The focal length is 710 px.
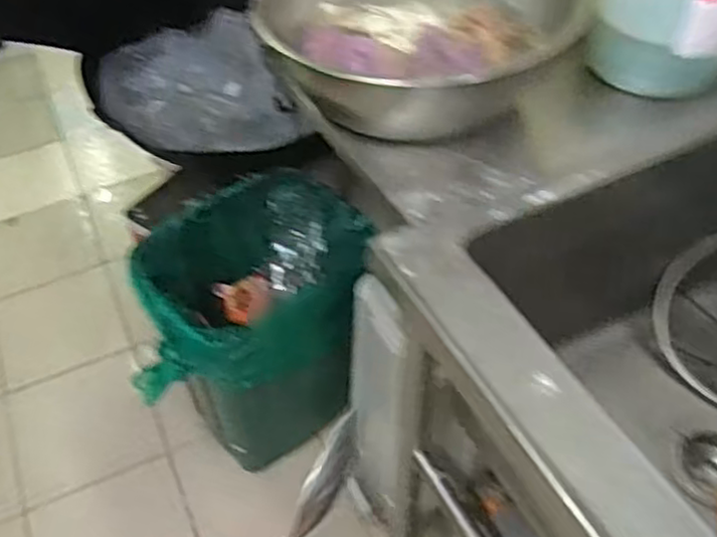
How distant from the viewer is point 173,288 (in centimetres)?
123.2

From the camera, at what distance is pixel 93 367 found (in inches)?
61.20

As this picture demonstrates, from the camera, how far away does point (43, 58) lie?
2386mm

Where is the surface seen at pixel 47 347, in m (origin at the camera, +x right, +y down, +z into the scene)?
(-0.775, 0.197, 1.713)

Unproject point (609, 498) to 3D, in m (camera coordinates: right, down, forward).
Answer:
(0.180, 0.165, 0.532)

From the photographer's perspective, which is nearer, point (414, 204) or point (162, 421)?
point (414, 204)

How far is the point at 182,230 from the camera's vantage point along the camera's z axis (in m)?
1.218

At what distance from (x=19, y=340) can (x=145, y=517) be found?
552 mm

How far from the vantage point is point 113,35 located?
1442 mm

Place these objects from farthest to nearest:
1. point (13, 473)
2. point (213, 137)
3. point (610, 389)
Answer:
point (13, 473) → point (213, 137) → point (610, 389)

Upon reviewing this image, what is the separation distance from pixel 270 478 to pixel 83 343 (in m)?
0.646

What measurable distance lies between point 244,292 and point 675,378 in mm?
773

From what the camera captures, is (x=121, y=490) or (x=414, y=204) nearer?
(x=414, y=204)

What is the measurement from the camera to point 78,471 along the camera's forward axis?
1.445 m

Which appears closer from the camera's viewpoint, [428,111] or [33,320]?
[428,111]

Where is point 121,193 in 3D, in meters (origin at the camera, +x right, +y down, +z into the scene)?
(-0.747, -0.236, 2.172)

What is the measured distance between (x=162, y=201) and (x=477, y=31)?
0.866m

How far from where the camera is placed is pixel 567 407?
1.882 feet

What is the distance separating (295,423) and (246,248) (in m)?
0.375

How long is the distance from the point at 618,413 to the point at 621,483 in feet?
1.302

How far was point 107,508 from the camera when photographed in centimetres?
146.9

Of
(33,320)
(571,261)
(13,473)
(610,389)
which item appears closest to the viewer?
(610,389)

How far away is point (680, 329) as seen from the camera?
1.000 metres
